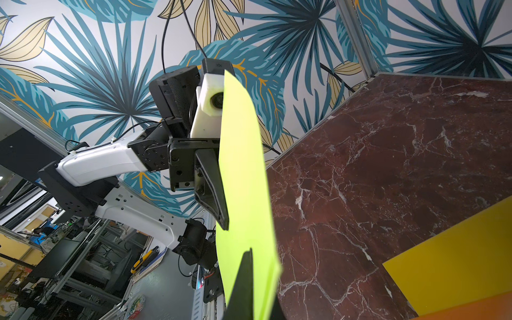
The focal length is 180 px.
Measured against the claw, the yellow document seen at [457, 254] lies right.
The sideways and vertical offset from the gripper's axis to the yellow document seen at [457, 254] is 28.2 centimeters right and 13.3 centimeters down.
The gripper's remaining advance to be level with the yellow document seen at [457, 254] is 10.5 centimeters.
